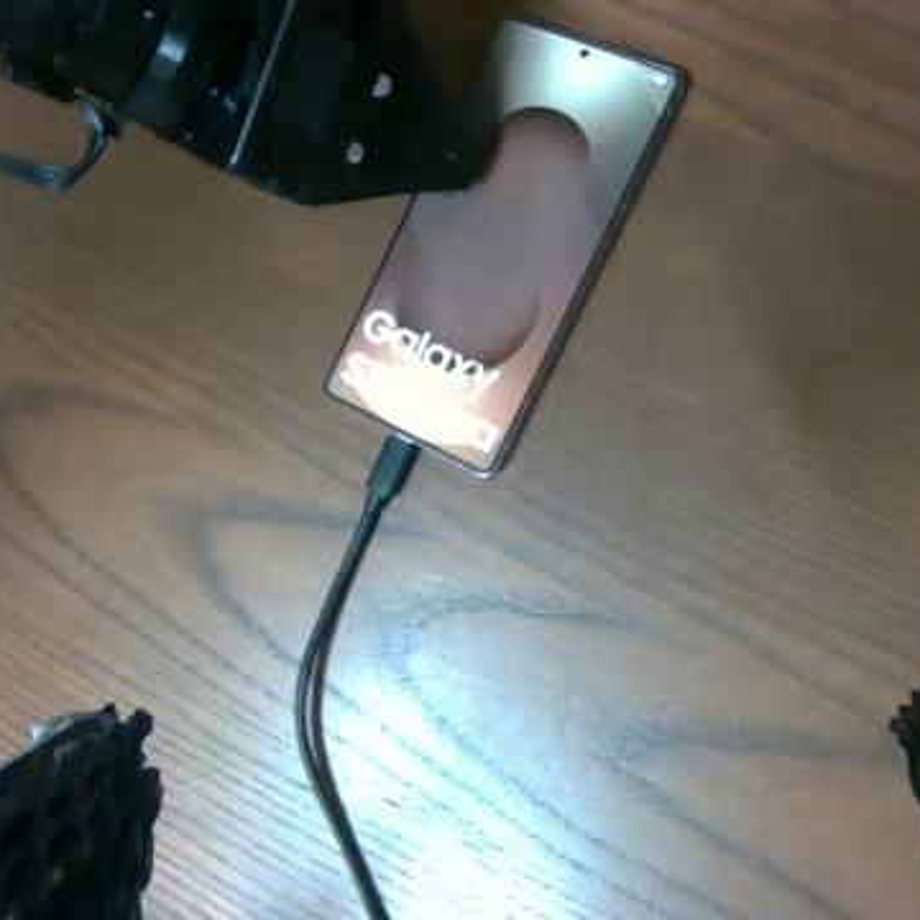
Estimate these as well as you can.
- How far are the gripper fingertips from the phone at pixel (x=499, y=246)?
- 25cm.
